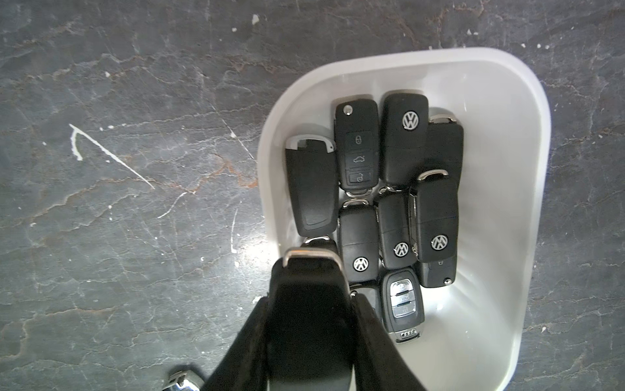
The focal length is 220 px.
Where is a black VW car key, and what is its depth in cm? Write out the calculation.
Position in the image: (356, 216)
Opposite edges: (355, 198), (361, 282)
Size in pixels = sqrt((361 - 355)^2 + (282 - 198)^2) = 84 px
True size: about 6.8 cm
Distance = focal length * true size / size in pixels = 220 * 6.8 / 84 = 17.8 cm
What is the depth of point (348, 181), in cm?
16.8
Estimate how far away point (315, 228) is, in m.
0.174
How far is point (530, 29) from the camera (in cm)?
17.1
